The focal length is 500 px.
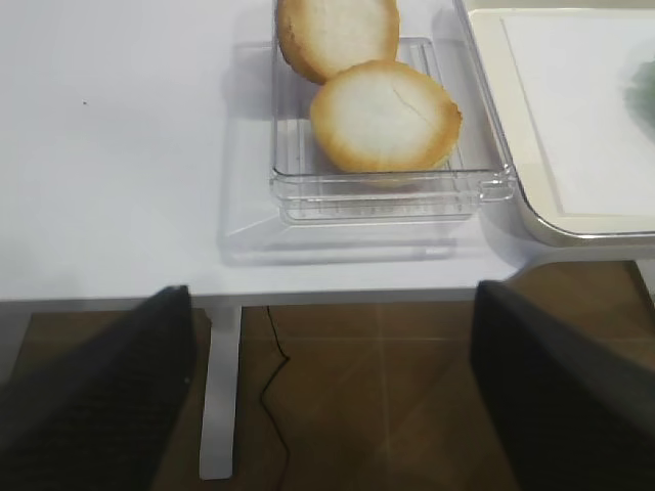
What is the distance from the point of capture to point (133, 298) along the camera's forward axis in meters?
0.285

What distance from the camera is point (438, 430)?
1.055 metres

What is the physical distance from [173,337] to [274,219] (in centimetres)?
21.1

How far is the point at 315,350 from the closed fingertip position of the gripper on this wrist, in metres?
1.057

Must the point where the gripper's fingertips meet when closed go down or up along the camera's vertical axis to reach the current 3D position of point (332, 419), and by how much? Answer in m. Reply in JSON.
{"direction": "down", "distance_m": 0.389}

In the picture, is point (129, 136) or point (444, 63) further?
point (444, 63)

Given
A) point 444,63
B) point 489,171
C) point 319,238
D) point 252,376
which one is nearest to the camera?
point 489,171

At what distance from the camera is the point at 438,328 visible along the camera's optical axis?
117.6 cm

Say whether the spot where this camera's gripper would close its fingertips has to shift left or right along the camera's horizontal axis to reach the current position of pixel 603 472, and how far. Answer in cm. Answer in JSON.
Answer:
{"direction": "right", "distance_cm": 3.7}

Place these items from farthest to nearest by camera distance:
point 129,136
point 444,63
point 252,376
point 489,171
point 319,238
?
point 252,376 > point 444,63 > point 129,136 > point 319,238 > point 489,171

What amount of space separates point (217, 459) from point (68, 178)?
840 millimetres

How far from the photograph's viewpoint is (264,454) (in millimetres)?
1024

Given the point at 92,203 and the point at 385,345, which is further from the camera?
the point at 385,345

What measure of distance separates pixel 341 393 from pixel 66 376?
42.36 inches

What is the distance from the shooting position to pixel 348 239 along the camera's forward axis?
0.308 meters

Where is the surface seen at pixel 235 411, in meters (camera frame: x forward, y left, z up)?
(1.069, 0.198, -0.402)

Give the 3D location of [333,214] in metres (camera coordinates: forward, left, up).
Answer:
(0.309, -0.003, 0.005)

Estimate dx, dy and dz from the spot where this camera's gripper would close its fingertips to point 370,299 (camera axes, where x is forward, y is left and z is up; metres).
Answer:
(0.175, -0.024, -0.018)

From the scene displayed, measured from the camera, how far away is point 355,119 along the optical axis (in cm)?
31.4

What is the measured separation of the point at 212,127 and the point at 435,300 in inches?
7.62

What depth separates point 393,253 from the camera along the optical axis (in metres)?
0.304

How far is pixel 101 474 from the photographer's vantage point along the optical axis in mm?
76

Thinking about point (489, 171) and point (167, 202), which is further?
point (167, 202)

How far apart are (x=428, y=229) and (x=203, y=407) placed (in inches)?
35.61

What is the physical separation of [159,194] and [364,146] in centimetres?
13.5

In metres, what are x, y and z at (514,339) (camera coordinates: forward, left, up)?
(0.099, -0.036, -0.023)

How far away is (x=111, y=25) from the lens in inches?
16.25
